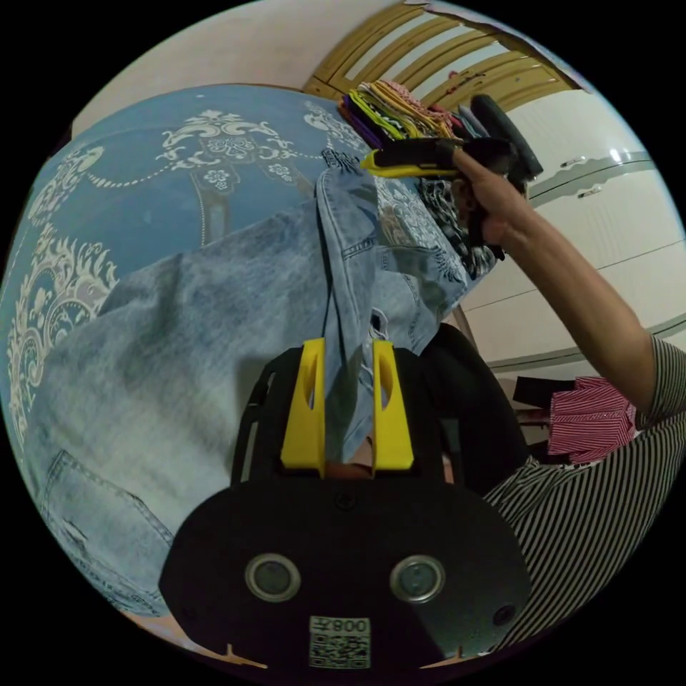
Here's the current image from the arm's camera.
Seen from the camera, the surface at (215, 191) lies at a depth of fifteen centimetres.
Seen from the camera, the surface at (225, 314) lies at a depth of fourteen centimetres.
Seen from the camera, the surface at (185, 329) lies at a depth of twelve centimetres.
Seen from the camera, the surface at (224, 295) lies at a depth of fourteen centimetres.
